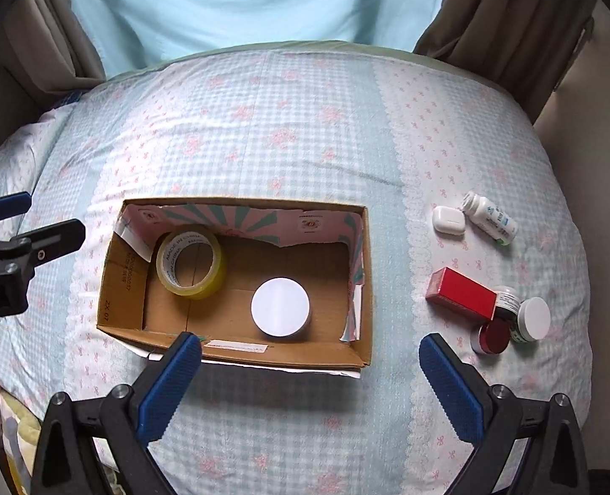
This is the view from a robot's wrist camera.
Seen from the camera, the spot at [207, 55] lies at a depth of 0.536 m.
Measured from the camera, the spot at [387, 341] is 0.317 m away.
Relative to the camera, the spot at [453, 341] sits at a depth of 0.311 m.
